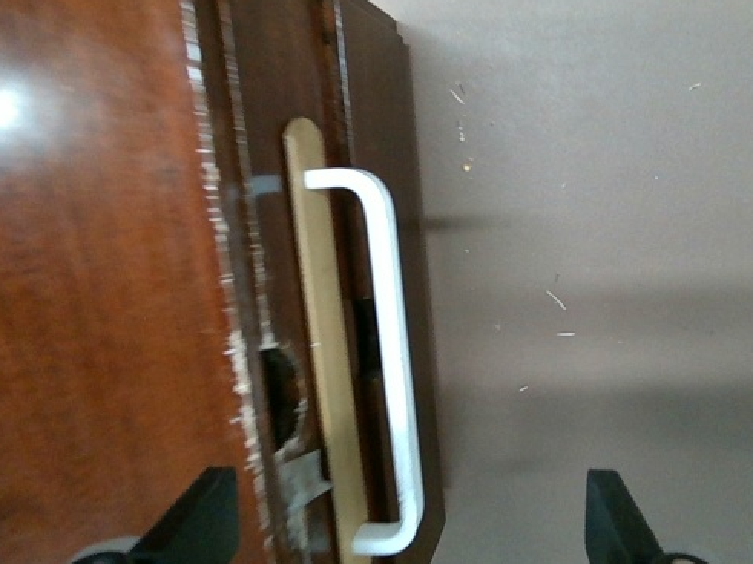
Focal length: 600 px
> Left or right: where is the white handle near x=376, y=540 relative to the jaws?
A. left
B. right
A. left
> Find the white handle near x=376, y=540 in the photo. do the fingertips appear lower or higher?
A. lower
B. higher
B. higher
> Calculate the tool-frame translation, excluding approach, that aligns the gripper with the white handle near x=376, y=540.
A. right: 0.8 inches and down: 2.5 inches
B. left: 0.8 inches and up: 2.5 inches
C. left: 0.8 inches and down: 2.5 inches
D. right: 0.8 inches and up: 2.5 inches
C. left: 0.8 inches and down: 2.5 inches
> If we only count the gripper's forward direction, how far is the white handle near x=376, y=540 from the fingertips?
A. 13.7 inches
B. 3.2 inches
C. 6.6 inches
B. 3.2 inches
